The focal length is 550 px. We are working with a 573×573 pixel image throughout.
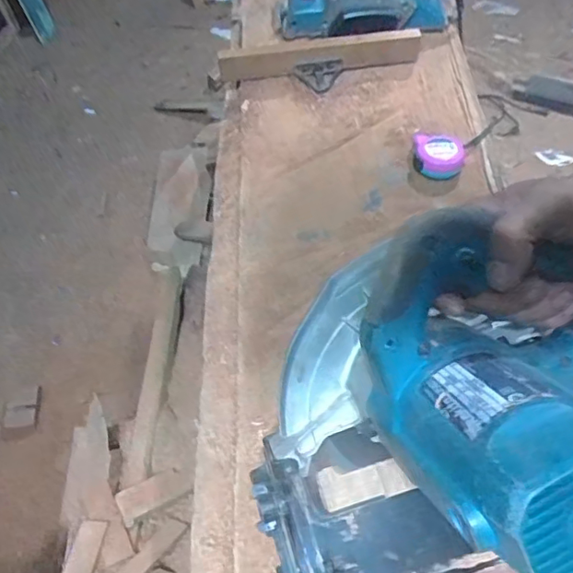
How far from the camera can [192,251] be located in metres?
1.758

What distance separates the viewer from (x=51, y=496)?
52.91 inches

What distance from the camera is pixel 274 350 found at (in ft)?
2.131

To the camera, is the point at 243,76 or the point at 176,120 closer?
the point at 243,76

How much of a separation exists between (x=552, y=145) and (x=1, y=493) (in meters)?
1.995

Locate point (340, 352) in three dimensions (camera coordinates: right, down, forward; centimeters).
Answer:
(3.8, 4.7, 39.3)

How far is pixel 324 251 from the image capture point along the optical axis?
2.378 feet

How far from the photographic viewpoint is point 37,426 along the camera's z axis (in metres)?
1.469

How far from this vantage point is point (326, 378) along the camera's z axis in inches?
15.53

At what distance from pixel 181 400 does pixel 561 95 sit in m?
1.988

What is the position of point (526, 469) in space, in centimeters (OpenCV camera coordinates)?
(10.0, 7.6, 23.1)

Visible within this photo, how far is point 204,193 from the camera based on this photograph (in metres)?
1.759

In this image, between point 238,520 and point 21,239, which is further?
point 21,239

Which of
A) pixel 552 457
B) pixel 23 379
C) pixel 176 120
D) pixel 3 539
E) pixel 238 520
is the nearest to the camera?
pixel 552 457

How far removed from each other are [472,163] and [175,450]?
0.605m

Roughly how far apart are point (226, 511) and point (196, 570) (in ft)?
0.201

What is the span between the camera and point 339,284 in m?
0.391

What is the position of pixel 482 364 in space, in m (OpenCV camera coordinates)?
(0.108, 0.043, 0.304)

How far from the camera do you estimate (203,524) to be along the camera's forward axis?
553mm

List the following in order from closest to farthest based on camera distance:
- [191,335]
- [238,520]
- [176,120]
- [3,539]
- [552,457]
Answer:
1. [552,457]
2. [238,520]
3. [191,335]
4. [3,539]
5. [176,120]

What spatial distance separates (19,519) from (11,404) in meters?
0.330

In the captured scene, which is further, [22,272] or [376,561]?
[22,272]

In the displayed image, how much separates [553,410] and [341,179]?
1.927 feet
